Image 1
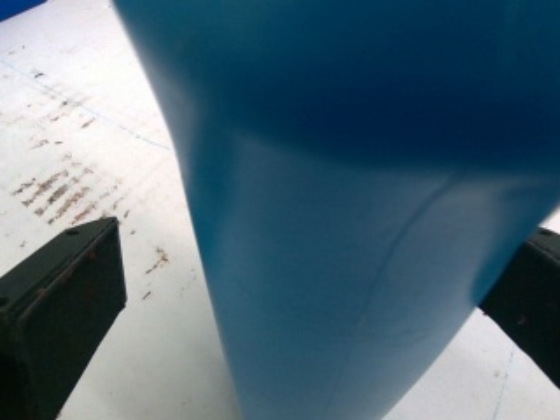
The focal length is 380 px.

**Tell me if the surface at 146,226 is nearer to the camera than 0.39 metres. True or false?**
True.

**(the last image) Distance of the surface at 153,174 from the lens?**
Roughly 0.222 metres.

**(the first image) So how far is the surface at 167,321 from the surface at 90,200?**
Roughly 0.088 metres.

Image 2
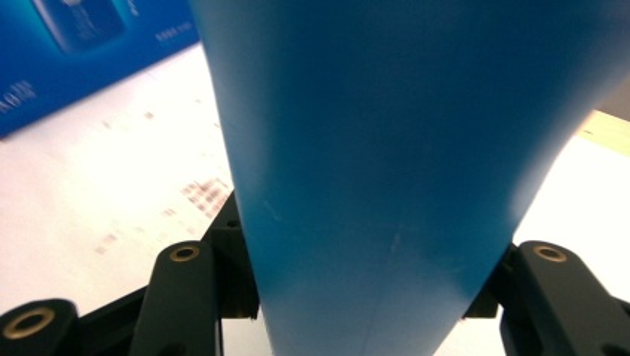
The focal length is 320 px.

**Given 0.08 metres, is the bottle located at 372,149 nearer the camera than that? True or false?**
True.

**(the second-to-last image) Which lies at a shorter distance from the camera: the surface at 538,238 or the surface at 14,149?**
The surface at 538,238.

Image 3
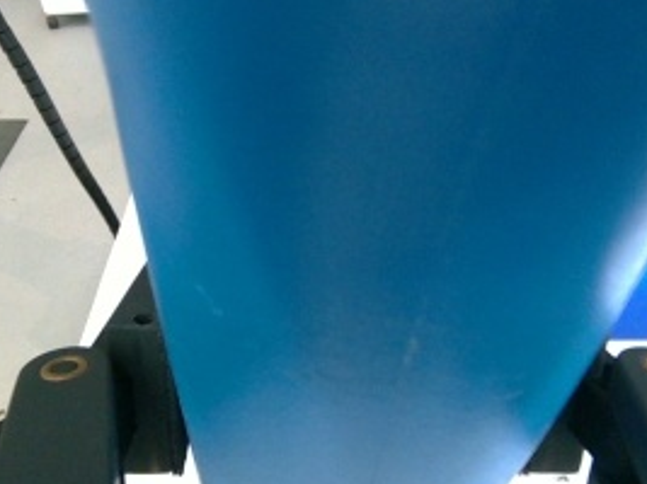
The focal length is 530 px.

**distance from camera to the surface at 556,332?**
Roughly 0.056 metres.

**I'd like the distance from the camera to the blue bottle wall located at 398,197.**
Roughly 0.043 metres.

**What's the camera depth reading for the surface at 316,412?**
Roughly 0.062 metres.

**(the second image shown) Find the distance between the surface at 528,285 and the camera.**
Roughly 0.065 metres.

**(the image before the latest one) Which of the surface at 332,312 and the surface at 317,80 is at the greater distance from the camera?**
The surface at 332,312.

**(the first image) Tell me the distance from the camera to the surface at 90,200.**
Roughly 0.208 metres.

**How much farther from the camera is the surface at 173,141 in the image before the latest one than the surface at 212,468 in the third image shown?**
0.227 metres.

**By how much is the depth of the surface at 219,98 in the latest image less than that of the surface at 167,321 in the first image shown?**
0.129 metres.

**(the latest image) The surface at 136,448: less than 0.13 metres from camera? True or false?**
True.

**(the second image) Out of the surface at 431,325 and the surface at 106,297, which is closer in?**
The surface at 431,325.

